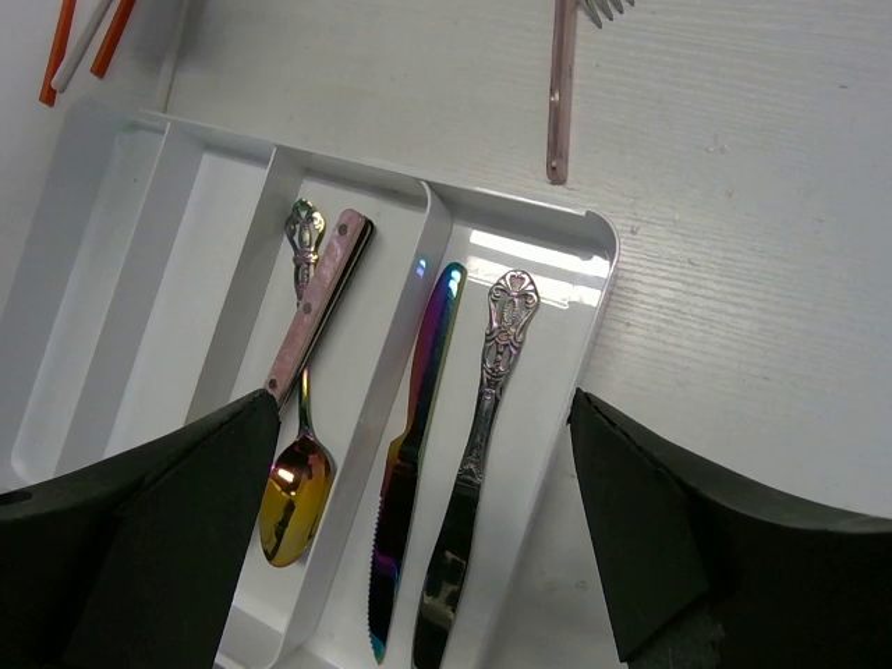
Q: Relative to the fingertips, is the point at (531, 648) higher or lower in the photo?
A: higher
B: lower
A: B: lower
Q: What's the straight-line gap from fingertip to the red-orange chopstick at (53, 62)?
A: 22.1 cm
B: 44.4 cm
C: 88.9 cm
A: B: 44.4 cm
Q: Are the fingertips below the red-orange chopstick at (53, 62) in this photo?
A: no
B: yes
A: B: yes
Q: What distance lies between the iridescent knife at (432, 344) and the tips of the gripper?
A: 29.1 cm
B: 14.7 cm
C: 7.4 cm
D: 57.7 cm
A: B: 14.7 cm
